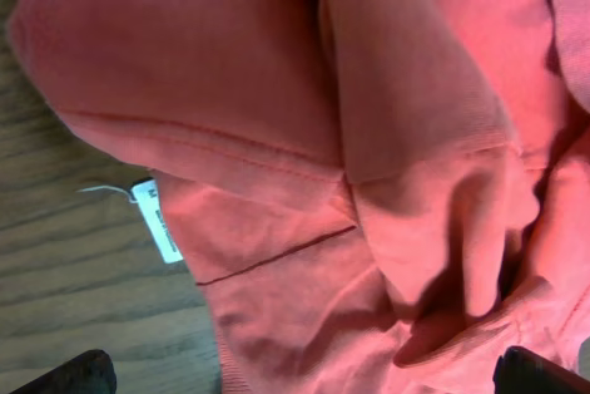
Along the line the hand is pointing, how far ahead of the fingertips does the small white tag lie? Tell me briefly.
Something like 0.067 m.
need to line the fingers up with the small white tag, which way, left or right? Tell me briefly.
Left!
Seen from my wrist camera, is the small white tag above or below my line, and how far? Tell me briefly.
Nudge it 0.018 m up.
